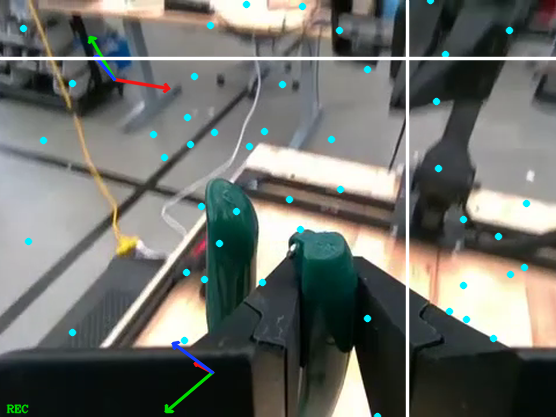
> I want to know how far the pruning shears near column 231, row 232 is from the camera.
0.3 ft
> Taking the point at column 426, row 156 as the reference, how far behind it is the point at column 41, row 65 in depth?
6.6 ft
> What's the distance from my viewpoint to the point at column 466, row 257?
2.1 ft
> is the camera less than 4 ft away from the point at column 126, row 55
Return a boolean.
False
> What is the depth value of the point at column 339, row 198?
2.4 ft
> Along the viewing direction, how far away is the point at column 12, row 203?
6.8 ft
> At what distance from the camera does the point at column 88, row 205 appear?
6.7 ft
